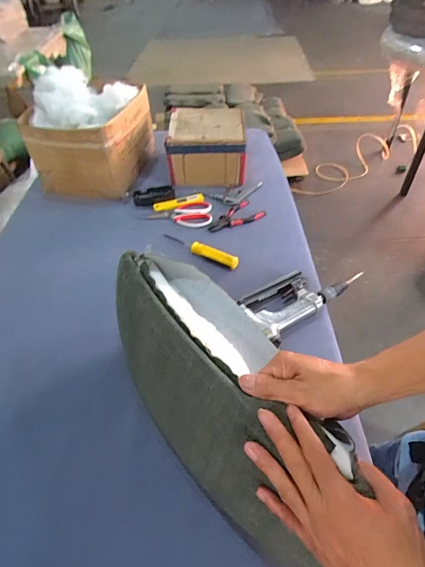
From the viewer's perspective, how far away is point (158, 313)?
1.401ft

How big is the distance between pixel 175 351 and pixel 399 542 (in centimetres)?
25.8

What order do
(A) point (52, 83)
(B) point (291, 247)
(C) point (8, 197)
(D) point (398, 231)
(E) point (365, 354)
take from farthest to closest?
(D) point (398, 231)
(C) point (8, 197)
(E) point (365, 354)
(A) point (52, 83)
(B) point (291, 247)

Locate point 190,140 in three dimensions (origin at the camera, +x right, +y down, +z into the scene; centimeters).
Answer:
(-5.9, -38.0, 92.0)

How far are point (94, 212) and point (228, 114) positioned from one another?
0.496 m

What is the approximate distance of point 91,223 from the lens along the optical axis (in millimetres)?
841

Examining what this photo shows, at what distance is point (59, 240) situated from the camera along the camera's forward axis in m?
0.785

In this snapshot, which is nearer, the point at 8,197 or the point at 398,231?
the point at 8,197

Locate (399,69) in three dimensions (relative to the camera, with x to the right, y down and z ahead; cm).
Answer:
(109.2, -124.7, 201.4)

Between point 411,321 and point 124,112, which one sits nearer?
point 124,112

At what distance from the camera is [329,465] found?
29.2cm

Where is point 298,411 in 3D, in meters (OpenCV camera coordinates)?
(0.081, 0.121, 0.326)

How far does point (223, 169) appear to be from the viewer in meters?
0.958

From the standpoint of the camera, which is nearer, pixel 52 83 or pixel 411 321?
pixel 52 83

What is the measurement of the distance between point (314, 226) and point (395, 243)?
0.461m

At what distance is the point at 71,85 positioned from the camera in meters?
0.899

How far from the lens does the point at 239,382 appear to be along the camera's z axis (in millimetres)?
360

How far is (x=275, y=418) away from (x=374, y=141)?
275.4cm

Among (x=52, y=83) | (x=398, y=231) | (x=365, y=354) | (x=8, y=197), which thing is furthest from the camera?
(x=398, y=231)

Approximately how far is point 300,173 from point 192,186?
1596mm

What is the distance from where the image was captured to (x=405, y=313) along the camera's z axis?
5.311ft

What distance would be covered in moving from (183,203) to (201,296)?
509 mm

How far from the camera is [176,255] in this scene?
0.793m
